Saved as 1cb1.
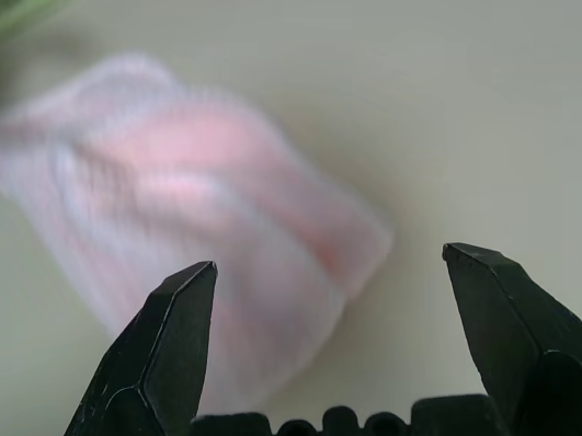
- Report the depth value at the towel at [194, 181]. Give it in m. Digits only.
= 0.262
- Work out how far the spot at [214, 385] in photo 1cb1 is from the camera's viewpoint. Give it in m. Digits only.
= 0.219
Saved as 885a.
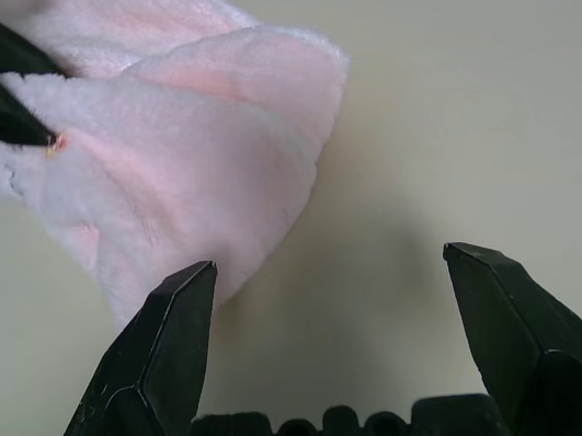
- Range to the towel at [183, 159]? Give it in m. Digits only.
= 0.168
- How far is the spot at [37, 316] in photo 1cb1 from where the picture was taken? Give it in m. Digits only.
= 0.247
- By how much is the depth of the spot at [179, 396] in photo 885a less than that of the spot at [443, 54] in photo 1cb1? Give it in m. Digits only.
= 0.205
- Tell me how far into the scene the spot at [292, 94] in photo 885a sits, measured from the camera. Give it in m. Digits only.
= 0.184
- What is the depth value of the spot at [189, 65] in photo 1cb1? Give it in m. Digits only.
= 0.318
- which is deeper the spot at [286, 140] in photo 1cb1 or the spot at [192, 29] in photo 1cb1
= spot at [192, 29] in photo 1cb1
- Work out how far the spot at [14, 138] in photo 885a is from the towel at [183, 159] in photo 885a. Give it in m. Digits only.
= 0.073
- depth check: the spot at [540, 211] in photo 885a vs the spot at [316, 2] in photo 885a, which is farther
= spot at [316, 2] in photo 885a
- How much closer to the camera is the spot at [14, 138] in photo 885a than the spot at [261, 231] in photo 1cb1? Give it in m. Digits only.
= 0.074
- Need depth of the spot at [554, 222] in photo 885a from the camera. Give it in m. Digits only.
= 0.181
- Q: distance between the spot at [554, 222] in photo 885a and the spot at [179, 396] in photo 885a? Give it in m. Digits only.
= 0.165
